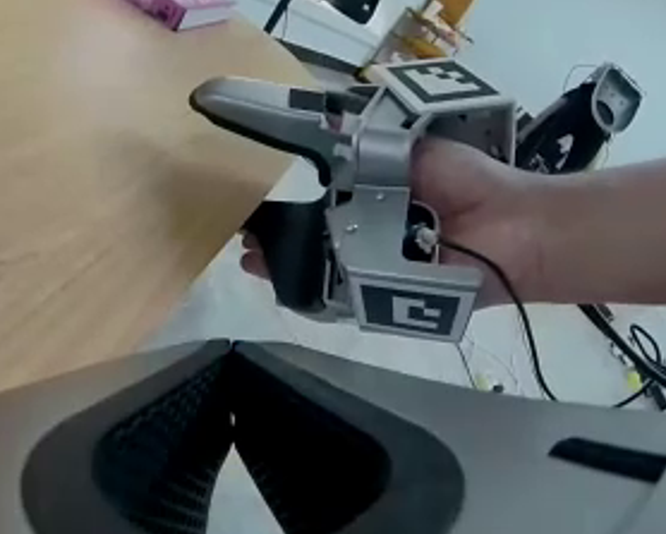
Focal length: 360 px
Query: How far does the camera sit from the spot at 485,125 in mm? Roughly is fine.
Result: 193
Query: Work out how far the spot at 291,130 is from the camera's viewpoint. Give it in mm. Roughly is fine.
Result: 175
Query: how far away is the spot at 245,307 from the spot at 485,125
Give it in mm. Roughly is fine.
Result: 636
